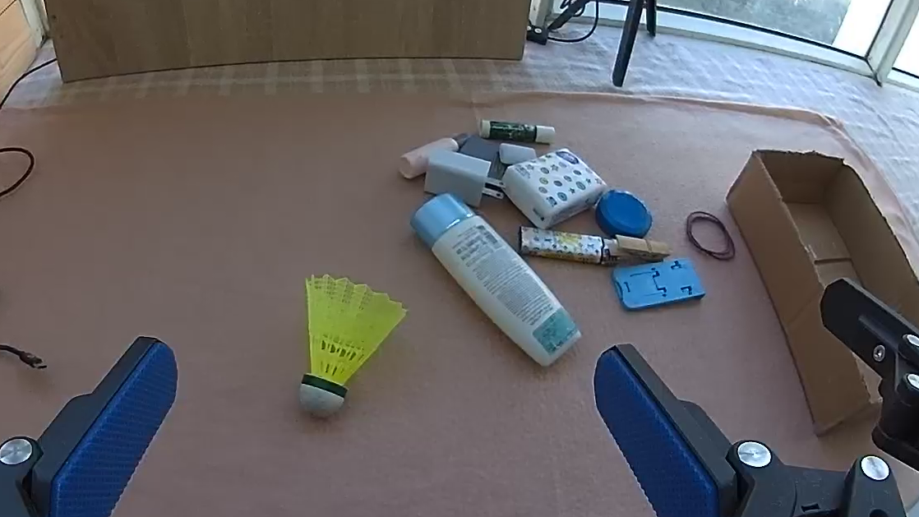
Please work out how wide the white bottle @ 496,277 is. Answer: 45 mm
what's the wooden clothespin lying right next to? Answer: The blue round lid, the patterned tube and the flat blue plastic piece
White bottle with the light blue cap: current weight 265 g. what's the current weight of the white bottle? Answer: The white bottle currently weighs 265 g.
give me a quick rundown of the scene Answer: A pinkish-brown cloth is spread on the floor with a cluster of small items on it, including a white bottle with a blue cap, a patterned tissue-like pack and a blue lid. A yellow shuttlecock lies apart from the cluster and an open cardboard box is on the right. Blue-padded gripper fingers show at the bottom, with a wooden panel and a window at the back.
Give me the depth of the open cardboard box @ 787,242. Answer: 319 mm
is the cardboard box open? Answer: Yes, its top is open and you can see inside.
